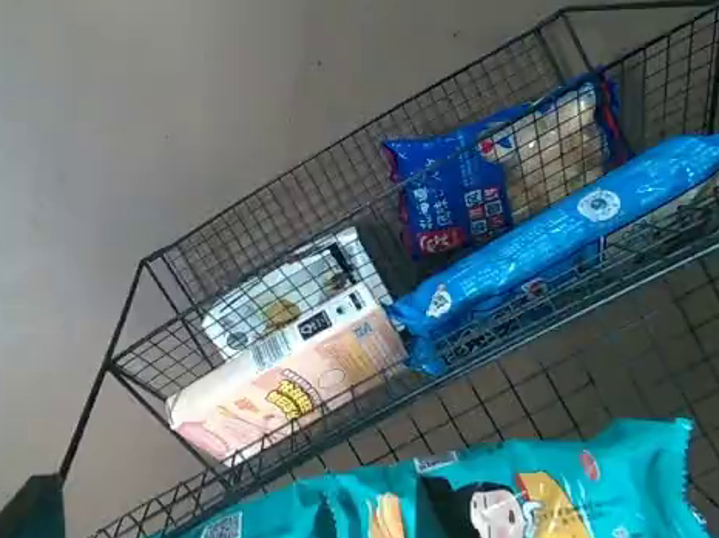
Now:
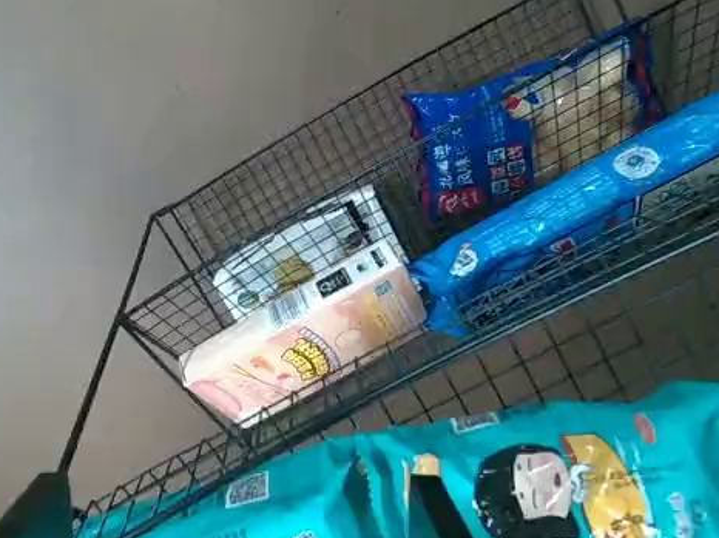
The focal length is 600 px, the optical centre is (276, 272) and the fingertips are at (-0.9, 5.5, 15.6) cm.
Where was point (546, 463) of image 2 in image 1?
[501, 500]
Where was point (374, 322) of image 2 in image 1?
[355, 363]
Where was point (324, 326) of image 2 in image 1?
[307, 367]
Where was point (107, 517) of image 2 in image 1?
out of view
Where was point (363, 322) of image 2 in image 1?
[344, 363]
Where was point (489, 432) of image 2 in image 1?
[449, 471]
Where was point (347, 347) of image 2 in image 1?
[330, 387]
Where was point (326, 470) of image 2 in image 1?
[295, 511]
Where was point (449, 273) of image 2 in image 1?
[425, 314]
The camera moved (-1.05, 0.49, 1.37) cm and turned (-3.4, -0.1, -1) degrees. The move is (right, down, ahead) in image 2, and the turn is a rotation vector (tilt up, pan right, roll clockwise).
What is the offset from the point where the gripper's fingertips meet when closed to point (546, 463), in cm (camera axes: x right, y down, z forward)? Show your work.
Same point in image 1: (501, 500)
Lens distortion: small
Corrected for the turn = (501, 500) rotated by (3.4, 0.1, 1) degrees = (494, 464)
Shift in x = 494 − 546 = -52 px
Pixels from centre = 494 − 276 = 218 px
Depth = (focal length × move right − pixels from centre × move ahead) ÷ shift = (600 × (-1.05) − 218 × 1.37) ÷ (-52) = (-630 − 298.66) ÷ (-52) = -928.66 ÷ (-52) = 17.9 cm
Right of the camera = (x − centre x) × depth ÷ focal length = (546 − 276) × 17.9 ÷ 600 = 8.1 cm
Down from the camera = (y − centre y) × depth ÷ focal length = (463 − 272) × 17.9 ÷ 600 = 5.7 cm
From the fingertips = (right, down, depth) − fingertips = (8.1, 5.7, 17.9) − (-0.9, 5.5, 15.6) = (9.0, 0.2, 2.3) cm
Would the fingertips close on that exact spot? no
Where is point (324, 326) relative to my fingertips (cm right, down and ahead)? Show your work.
Same point in image 1: (307, 367)
Lens distortion: small
Corrected for the turn = (307, 367) rotated by (3.4, 0.1, 1) degrees = (306, 331)
Shift in x = 306 − 324 = -18 px
Pixels from centre = 306 − 276 = 30 px
Depth = (focal length × move right − pixels from centre × move ahead) ÷ shift = (600 × (-1.05) − 30 × 1.37) ÷ (-18) = (-630 − 41.1) ÷ (-18) = -671.1 ÷ (-18) = 37.3 cm
Right of the camera = (x − centre x) × depth ÷ focal length = (324 − 276) × 37.3 ÷ 600 = 3.0 cm
Down from the camera = (y − centre y) × depth ÷ focal length = (326 − 272) × 37.3 ÷ 600 = 3.4 cm
From the fingertips = (right, down, depth) − fingertips = (3.0, 3.4, 37.3) − (-0.9, 5.5, 15.6) = (3.9, -2.1, 21.7) cm
Would the fingertips close on that exact spot? no
